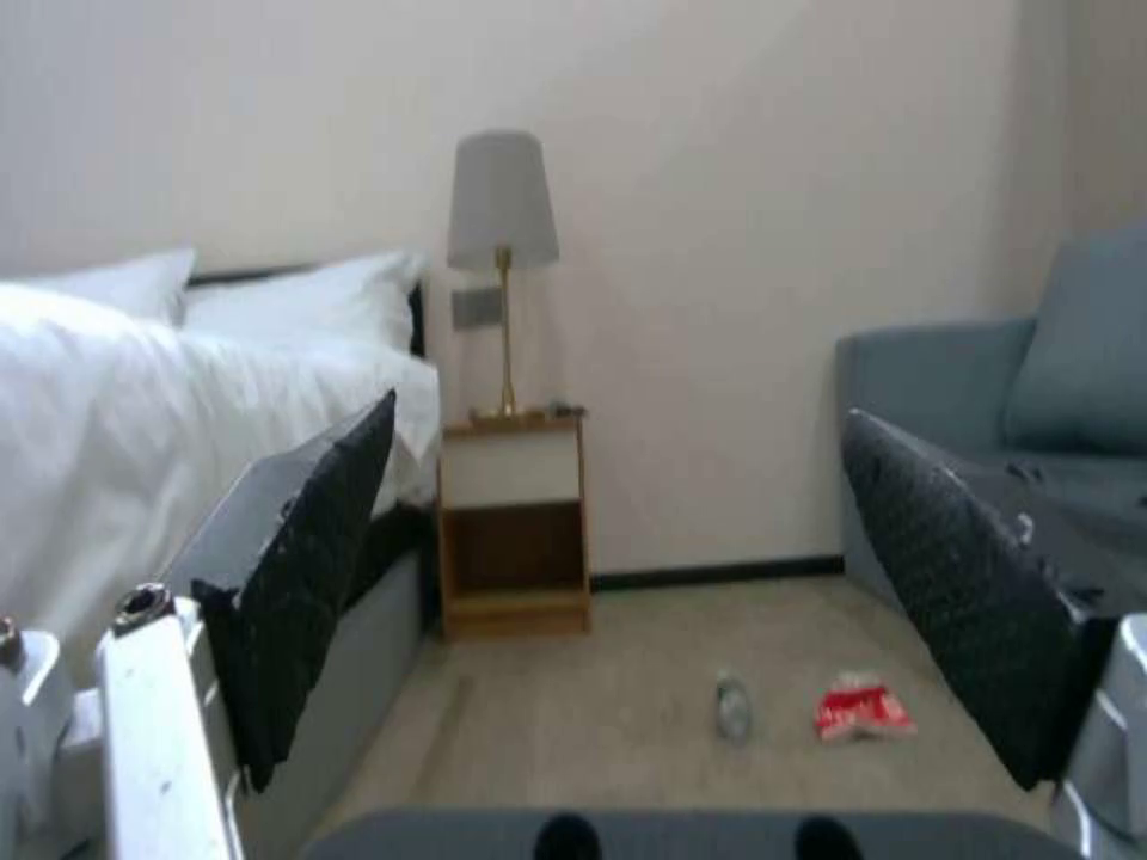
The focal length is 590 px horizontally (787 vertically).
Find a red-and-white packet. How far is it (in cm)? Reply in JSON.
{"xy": [858, 706], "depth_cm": 104.1}
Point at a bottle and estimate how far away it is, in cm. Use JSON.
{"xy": [735, 714], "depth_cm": 104.2}
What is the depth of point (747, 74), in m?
1.878
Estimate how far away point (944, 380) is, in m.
1.722
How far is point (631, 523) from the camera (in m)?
1.904
